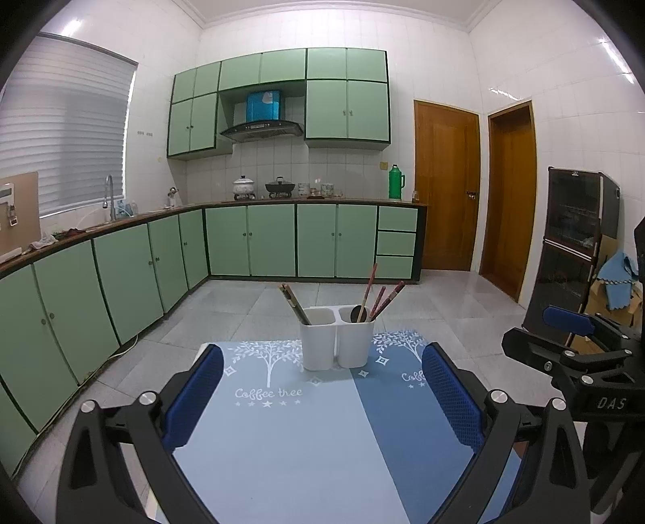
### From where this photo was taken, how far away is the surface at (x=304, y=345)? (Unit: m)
The distance between the lens and the surface at (x=304, y=345) is 0.483 meters.

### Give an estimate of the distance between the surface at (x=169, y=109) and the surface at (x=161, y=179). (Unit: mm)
The distance from the surface at (x=169, y=109) to the surface at (x=161, y=179) is 847 millimeters.

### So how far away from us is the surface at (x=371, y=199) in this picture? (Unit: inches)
The z-distance from the camera to the surface at (x=371, y=199) is 86.7 inches.

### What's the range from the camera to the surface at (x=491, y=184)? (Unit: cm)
The z-distance from the camera to the surface at (x=491, y=184) is 227.8 centimeters.

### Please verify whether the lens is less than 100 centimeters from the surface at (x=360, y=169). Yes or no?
No.

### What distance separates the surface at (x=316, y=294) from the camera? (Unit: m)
From where the picture was taken, the surface at (x=316, y=294) is about 2.126 meters away.

